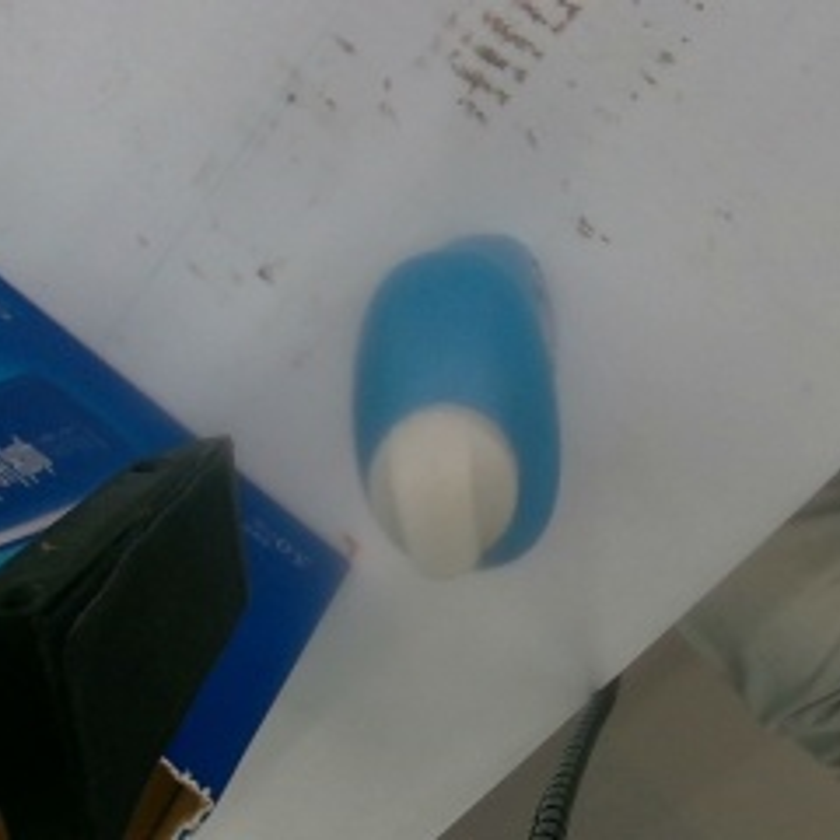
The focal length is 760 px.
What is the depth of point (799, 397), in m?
0.344
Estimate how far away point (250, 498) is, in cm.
35.8
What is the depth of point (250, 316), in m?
0.350
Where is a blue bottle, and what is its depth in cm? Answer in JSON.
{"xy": [456, 393], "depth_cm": 17.6}
